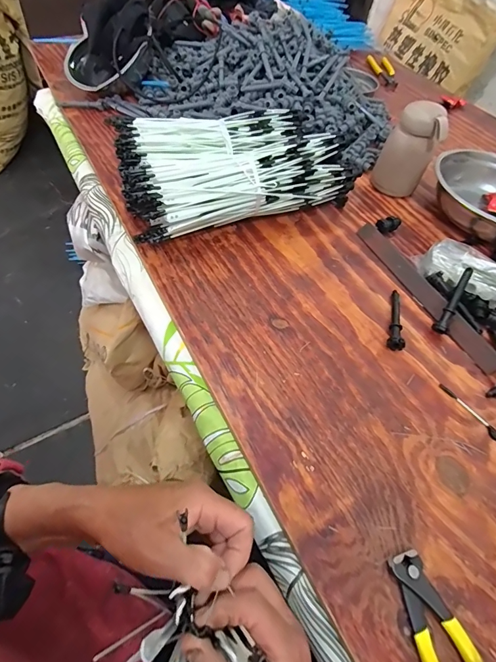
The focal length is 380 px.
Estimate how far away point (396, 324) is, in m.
0.484
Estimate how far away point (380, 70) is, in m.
0.989
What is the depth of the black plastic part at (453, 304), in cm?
49.1
